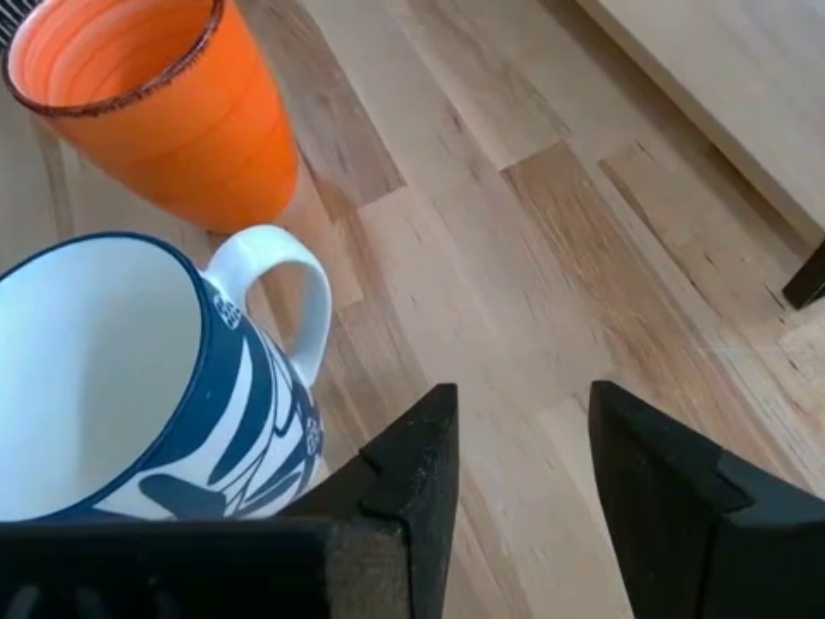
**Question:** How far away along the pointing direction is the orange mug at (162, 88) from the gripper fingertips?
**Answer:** 0.115 m

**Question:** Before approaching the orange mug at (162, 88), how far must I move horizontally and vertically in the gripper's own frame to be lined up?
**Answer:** left: 0.122 m, up: 0.061 m

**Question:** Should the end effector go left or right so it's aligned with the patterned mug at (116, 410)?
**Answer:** left

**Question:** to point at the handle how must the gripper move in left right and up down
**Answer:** left: 0.076 m, up: 0.015 m

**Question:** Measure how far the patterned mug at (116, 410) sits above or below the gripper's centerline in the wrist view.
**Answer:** down: 0.037 m

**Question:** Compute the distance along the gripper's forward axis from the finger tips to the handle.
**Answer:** 0.068 m

